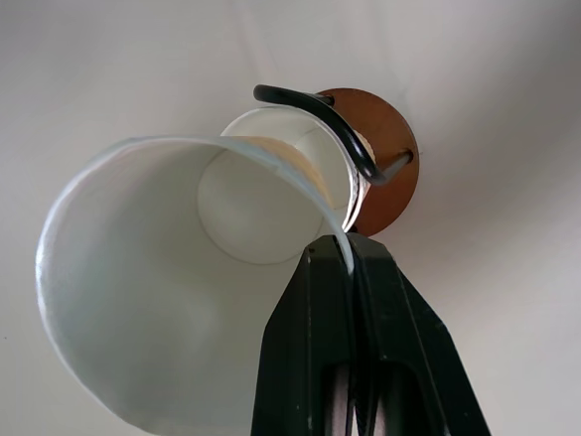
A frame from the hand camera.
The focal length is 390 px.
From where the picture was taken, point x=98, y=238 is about 4 inches away.
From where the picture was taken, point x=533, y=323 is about 10 inches away.
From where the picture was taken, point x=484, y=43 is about 9 inches away.
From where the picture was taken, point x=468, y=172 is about 10 inches away.
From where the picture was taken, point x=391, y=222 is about 11 inches away.
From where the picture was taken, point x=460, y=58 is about 9 inches away.
